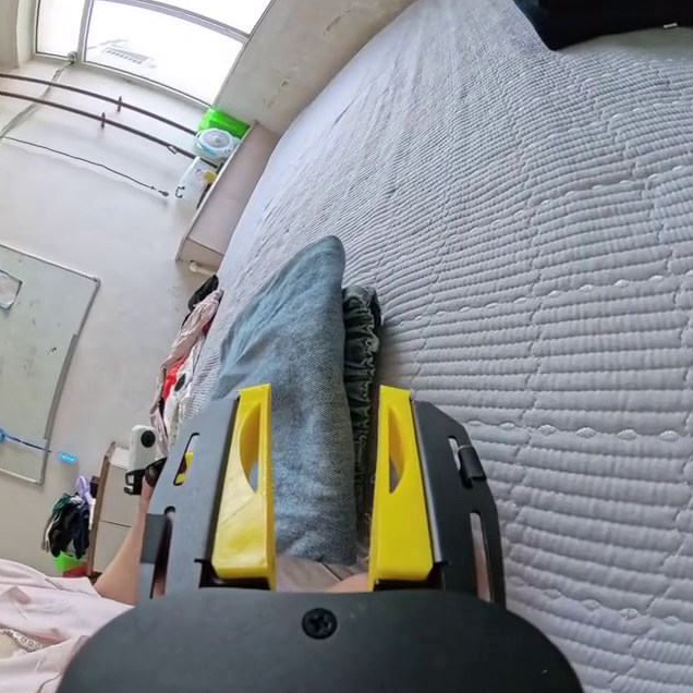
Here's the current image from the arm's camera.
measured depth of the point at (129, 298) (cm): 143
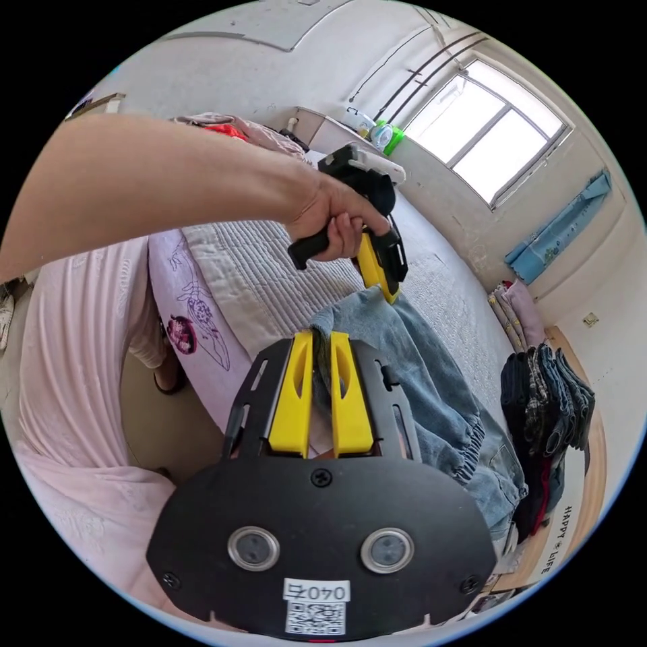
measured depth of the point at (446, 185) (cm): 115
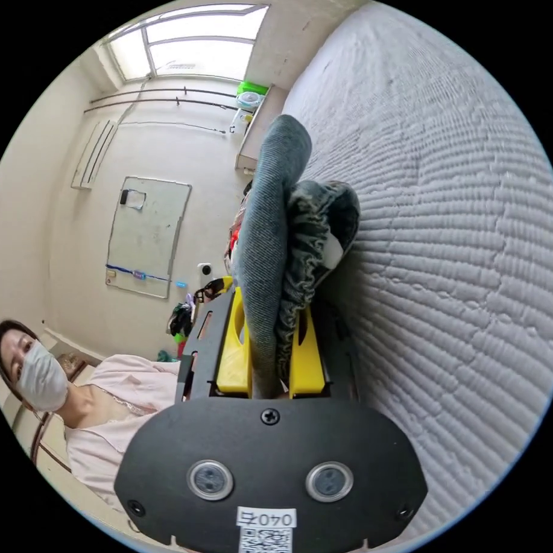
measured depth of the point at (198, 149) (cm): 131
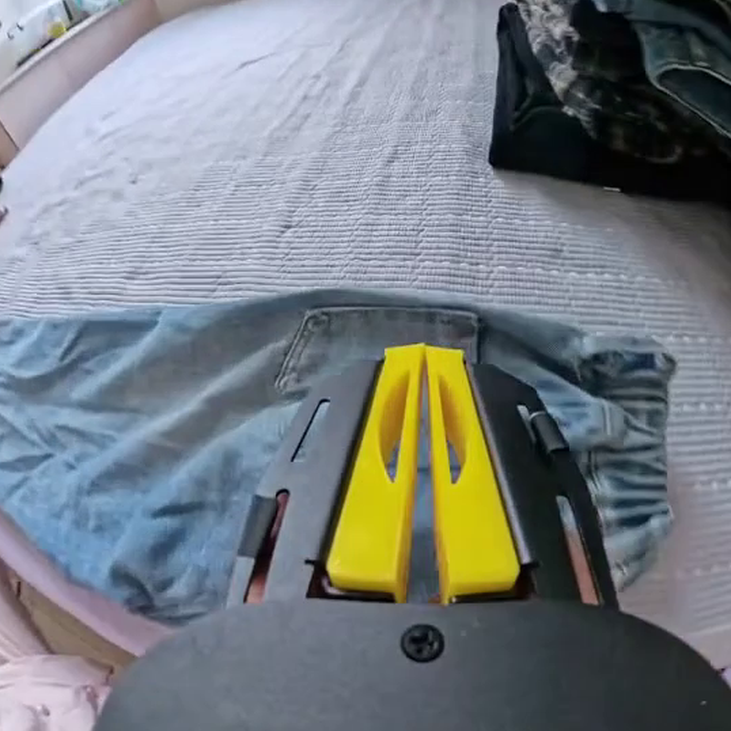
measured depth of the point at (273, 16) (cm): 86
